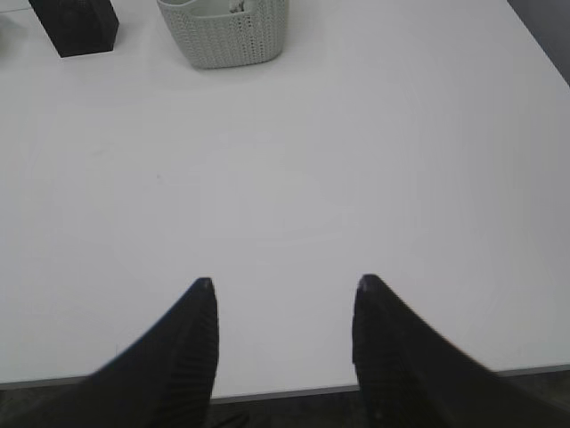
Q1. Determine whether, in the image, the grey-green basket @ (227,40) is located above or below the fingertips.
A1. above

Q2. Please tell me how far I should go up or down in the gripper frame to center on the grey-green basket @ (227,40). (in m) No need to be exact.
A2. 0.03 metres up

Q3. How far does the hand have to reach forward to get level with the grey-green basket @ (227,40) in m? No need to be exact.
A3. 0.44 metres

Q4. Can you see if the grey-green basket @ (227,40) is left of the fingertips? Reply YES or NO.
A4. YES

